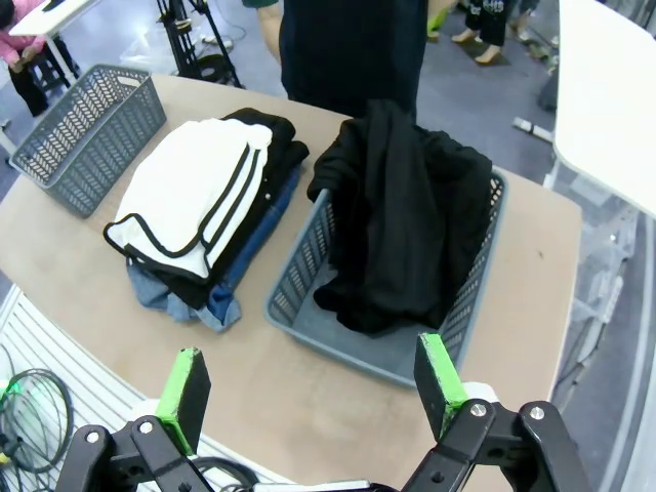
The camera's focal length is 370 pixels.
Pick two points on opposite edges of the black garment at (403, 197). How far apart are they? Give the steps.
Actual size ≈ 28.8 cm
Opposite edges: (337, 318), (440, 132)
Size in pixels = √((440 - 337)² + (318 - 132)²) = 213 px
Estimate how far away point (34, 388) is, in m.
0.610
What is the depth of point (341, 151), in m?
0.465
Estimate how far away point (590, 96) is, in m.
0.723
